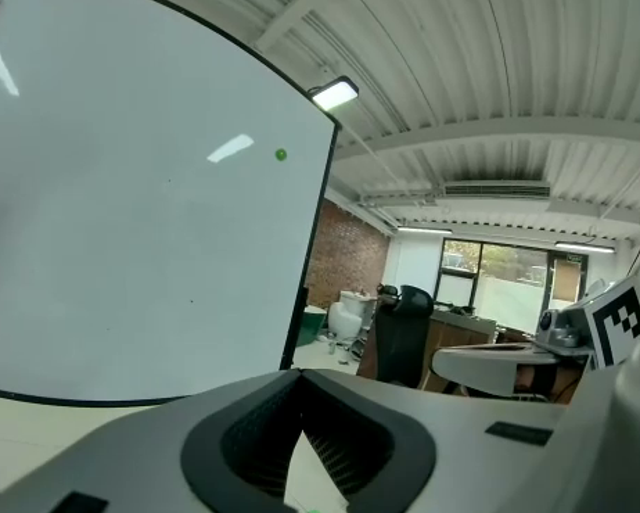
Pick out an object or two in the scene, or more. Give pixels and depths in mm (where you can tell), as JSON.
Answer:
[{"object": "magnet", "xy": [281, 157], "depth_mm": 535}, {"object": "whiteboard", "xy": [72, 218]}]

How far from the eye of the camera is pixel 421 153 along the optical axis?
2.50m

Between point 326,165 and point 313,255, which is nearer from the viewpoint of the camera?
point 326,165

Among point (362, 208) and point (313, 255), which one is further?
point (362, 208)

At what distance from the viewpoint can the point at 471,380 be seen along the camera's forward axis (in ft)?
0.43

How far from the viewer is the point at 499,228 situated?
4006 millimetres

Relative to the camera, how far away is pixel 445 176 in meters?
2.94

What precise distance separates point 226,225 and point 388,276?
531.3 cm

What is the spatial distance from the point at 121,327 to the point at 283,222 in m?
0.46

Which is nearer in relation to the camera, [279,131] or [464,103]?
[279,131]

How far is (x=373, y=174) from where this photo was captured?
338.1cm

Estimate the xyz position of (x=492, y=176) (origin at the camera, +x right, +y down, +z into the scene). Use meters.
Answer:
(2.497, -1.158, 2.493)

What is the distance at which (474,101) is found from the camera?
1.48 m

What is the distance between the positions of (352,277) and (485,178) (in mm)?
3109

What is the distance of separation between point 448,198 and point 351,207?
190.2 centimetres

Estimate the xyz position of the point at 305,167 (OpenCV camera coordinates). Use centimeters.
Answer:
(-4.1, -26.9, 60.2)

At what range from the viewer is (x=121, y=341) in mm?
295

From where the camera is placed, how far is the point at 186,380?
0.40 meters
